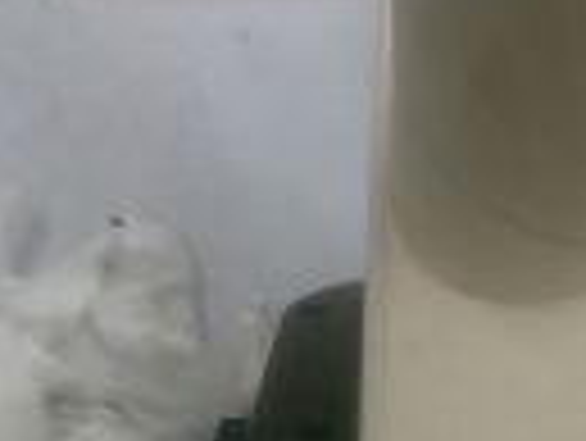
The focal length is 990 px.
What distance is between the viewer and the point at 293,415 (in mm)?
86

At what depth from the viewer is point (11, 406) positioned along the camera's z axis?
0.575ft

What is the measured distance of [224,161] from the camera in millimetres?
218

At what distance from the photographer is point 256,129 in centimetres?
22.5

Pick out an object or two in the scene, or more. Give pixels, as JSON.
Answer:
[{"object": "handle", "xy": [565, 2]}]

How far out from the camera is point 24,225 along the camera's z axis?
200 mm

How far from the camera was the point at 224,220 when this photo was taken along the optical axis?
20.8cm

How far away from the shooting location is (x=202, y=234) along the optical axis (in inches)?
8.06

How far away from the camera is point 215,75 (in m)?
0.233
